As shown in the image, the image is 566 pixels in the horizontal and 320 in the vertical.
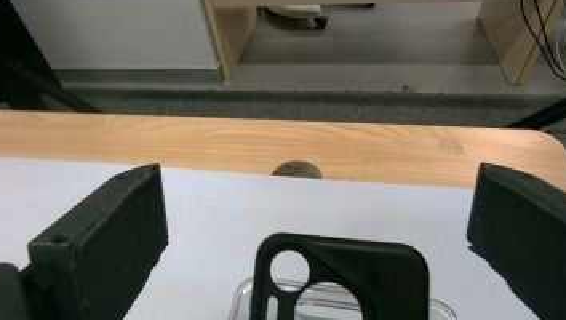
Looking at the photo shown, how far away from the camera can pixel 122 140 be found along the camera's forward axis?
0.399 metres

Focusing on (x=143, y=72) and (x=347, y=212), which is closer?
(x=347, y=212)

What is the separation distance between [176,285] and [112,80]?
1622 millimetres

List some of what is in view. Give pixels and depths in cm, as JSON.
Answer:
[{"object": "black phone case", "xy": [341, 293], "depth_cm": 15.1}]

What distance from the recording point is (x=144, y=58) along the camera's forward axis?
150.8 cm

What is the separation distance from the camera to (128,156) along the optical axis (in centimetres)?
38.0

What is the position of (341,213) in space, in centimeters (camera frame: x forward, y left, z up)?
(27.7, -4.7, -4.3)

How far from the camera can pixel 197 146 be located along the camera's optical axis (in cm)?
37.8

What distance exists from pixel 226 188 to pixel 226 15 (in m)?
1.327

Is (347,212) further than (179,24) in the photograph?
No

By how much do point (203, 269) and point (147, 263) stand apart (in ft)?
0.613

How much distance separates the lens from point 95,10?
1370 millimetres

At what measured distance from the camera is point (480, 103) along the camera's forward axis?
129.5cm

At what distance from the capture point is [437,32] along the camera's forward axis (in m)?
1.661

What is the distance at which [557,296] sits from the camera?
67 millimetres

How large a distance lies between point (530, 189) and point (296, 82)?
1464 mm

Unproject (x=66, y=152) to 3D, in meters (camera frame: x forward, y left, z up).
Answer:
(0.396, 0.246, 0.008)

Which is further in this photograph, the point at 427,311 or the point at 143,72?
the point at 143,72
